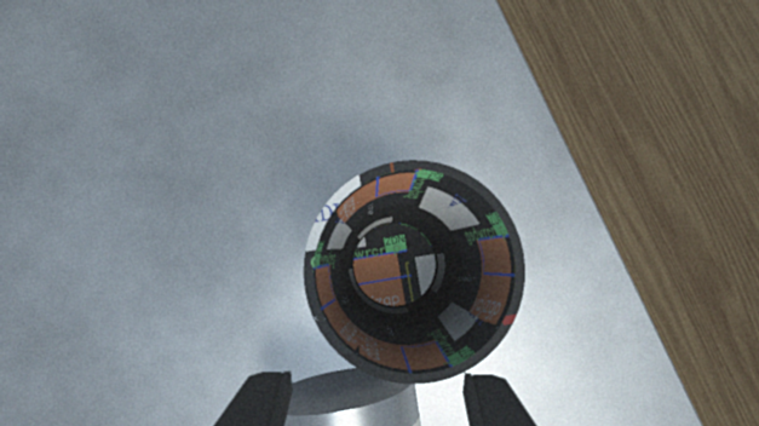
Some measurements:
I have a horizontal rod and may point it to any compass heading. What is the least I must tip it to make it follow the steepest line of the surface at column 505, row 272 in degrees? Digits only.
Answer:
84
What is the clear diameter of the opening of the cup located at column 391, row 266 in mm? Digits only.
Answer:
64
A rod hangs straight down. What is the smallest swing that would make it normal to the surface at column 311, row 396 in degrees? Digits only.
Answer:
90
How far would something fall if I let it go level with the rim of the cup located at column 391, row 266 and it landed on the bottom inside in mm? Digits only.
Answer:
90
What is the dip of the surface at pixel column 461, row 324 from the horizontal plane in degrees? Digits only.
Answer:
83
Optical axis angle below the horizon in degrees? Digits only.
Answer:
84
